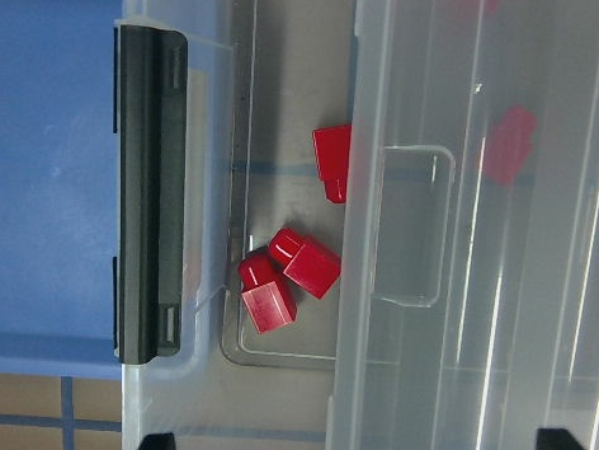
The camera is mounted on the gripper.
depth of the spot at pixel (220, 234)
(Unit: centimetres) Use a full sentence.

The spot at pixel (220, 234) sits 46.1 cm from the camera.

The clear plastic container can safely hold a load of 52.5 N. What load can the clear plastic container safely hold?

52.5 N

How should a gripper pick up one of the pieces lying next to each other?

Close gently on opposite flat sides of one piece, taking care not to catch its neighbour or the container wall.

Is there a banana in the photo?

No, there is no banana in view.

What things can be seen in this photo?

Red blocks, clear plastic bin, black latch, blue lid

